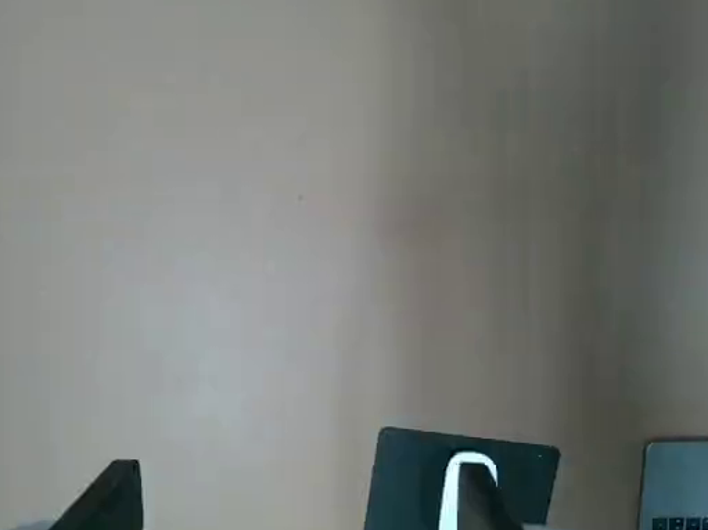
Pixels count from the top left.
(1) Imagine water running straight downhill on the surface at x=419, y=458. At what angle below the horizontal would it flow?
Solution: 1 deg.
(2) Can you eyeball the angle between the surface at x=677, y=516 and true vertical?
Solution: 90 deg.
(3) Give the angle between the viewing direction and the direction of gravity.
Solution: 6 deg.
